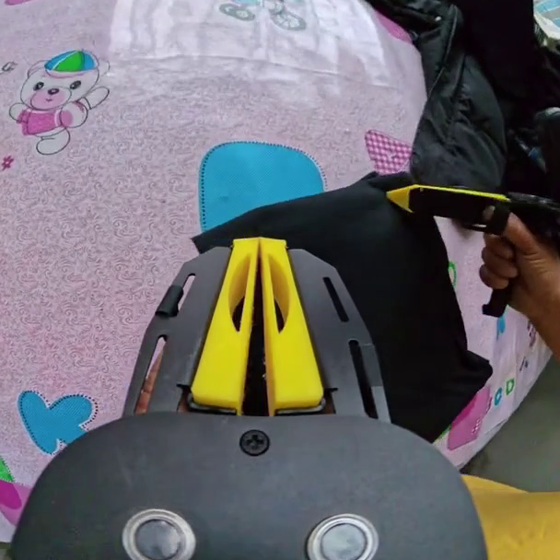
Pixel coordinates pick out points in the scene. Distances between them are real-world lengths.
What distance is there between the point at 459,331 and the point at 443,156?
23.3 centimetres

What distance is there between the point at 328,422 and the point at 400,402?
24.0 centimetres

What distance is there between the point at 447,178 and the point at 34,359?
50.3 centimetres

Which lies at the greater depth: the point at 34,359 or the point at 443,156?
the point at 443,156

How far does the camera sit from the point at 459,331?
28.0 centimetres

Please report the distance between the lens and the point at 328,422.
5.6 centimetres

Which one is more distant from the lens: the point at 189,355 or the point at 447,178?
the point at 447,178

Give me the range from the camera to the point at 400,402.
24.4 centimetres

